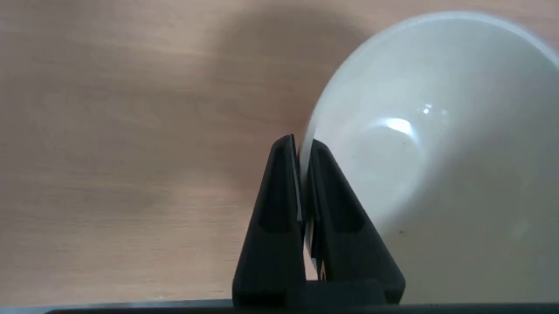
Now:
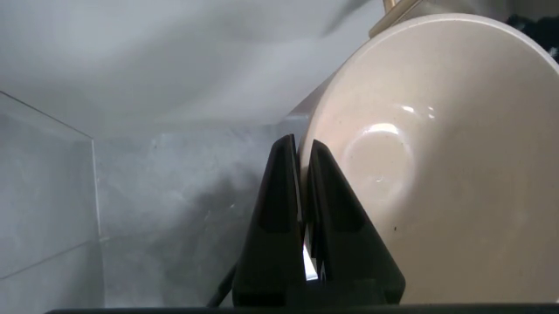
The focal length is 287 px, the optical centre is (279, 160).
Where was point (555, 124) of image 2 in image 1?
out of view
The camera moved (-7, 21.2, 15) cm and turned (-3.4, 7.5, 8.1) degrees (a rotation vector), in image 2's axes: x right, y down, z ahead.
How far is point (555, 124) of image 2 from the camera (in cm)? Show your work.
Match in image 1: out of view, so can't triangulate
Depth by eye: about 13.9 cm
